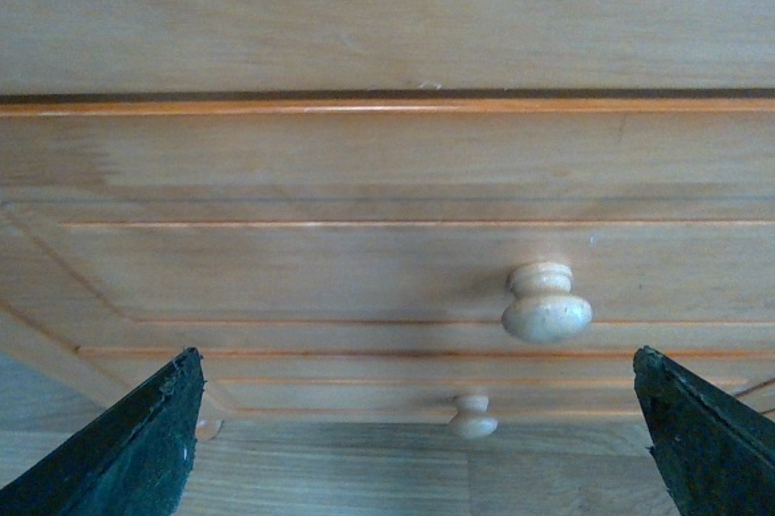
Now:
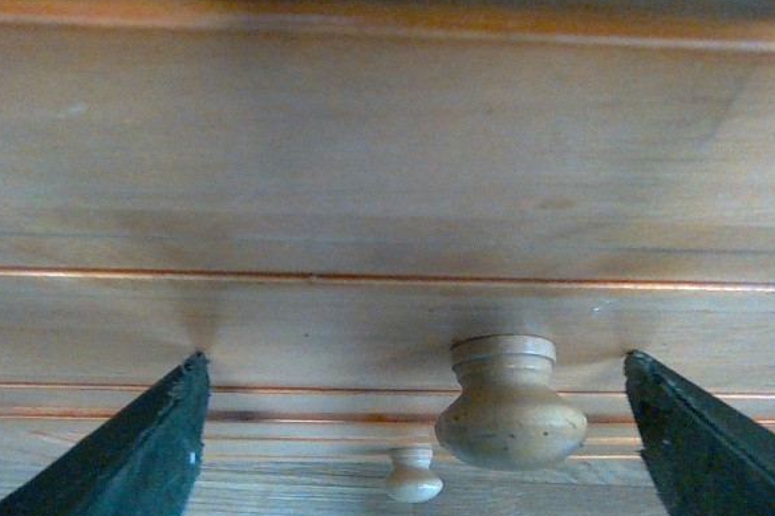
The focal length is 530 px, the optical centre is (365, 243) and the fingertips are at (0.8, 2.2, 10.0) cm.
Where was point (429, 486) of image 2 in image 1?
[487, 422]
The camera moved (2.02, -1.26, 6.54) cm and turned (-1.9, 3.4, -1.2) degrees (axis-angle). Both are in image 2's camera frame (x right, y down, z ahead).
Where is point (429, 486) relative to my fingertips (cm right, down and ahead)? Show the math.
Same point in image 1: (487, 422)
Lens distortion: small
Corrected for the turn = (487, 422) rotated by (1.9, -3.4, 1.2) degrees = (450, 403)
Parallax in y = 403 - 486 = -83 px
Pixels from centre = 403 - 243 = 160 px
Depth = (focal length · move down - pixels from centre · move ahead) / parallax = (530 · (-1.26) - 160 · 6.54) / (-83) = (-667.8 - 1046.4) / (-83) = -1714.2 / (-83) = 20.7 cm
Right of the camera = (x - centre x) · depth / focal length = (429 - 365) · 20.7 / 530 = 2.5 cm
Down from the camera = (y - centre y) · depth / focal length = (486 - 243) · 20.7 / 530 = 9.5 cm
From the fingertips = (right, down, depth) - fingertips = (2.5, 9.5, 20.7) - (0.8, 2.2, 10.0) = (1.7, 7.3, 10.7) cm
Between the fingers? no
